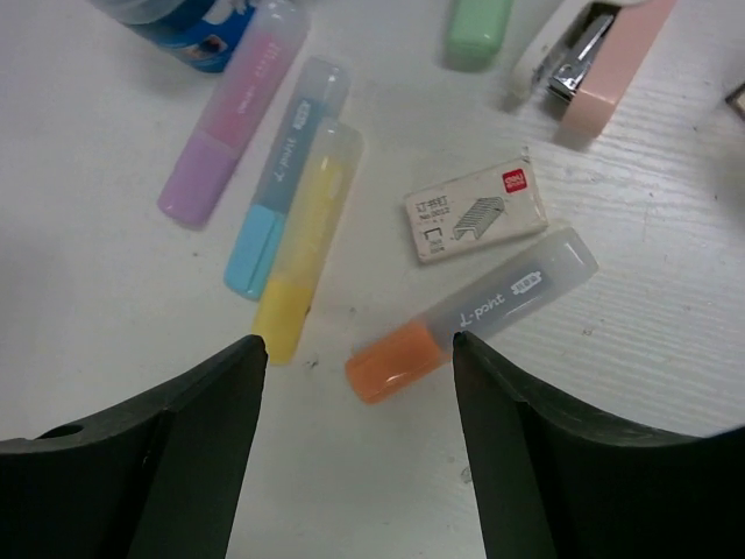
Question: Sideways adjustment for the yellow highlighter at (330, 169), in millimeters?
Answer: 15 mm left.

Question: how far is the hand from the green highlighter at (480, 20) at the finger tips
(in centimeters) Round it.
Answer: 14 cm.

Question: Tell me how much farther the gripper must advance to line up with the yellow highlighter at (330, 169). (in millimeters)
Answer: 92 mm.

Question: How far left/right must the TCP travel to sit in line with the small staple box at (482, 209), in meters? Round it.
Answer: 0.05 m right.

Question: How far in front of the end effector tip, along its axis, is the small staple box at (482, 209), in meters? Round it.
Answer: 0.07 m.

